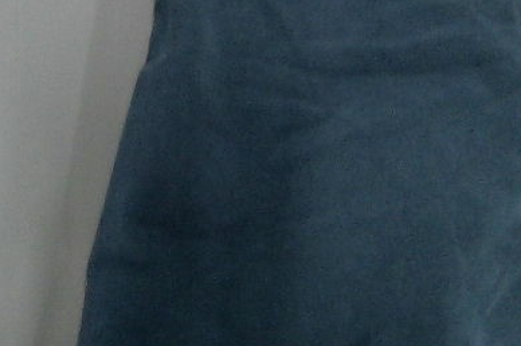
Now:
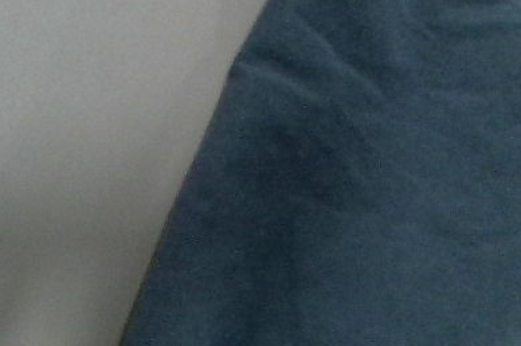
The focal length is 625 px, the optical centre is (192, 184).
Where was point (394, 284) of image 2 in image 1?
out of view
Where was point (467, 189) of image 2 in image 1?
out of view
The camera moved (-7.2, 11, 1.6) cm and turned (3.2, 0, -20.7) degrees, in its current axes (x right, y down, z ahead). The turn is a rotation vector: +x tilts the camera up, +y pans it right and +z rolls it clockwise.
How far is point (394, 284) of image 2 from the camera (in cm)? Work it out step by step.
Same point in image 1: out of view, so can't triangulate
Estimated depth ≈ 18.0 cm
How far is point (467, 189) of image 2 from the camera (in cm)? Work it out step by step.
Same point in image 1: out of view, so can't triangulate
Estimated depth ≈ 19.2 cm
